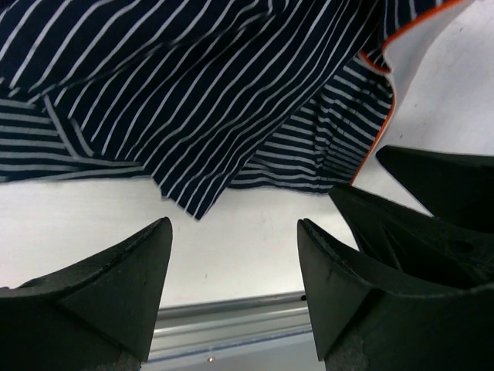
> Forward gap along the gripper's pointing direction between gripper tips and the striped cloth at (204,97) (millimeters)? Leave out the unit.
42
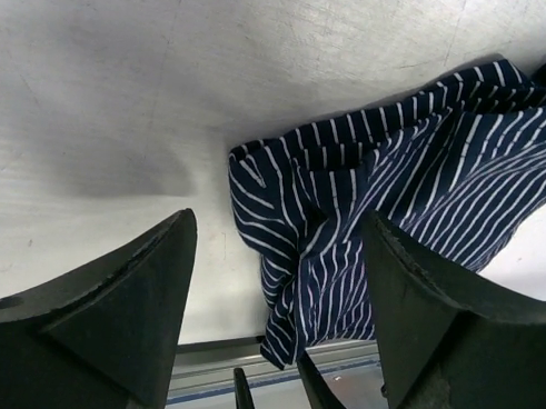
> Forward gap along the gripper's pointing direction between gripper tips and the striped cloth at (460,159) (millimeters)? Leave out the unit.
26
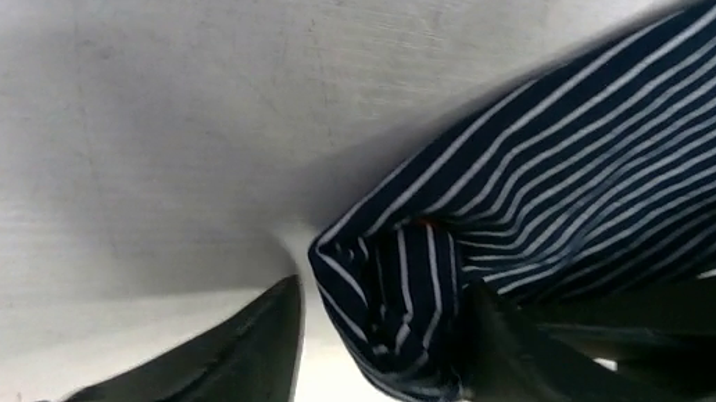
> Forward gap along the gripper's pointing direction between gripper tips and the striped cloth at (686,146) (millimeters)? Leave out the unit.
32
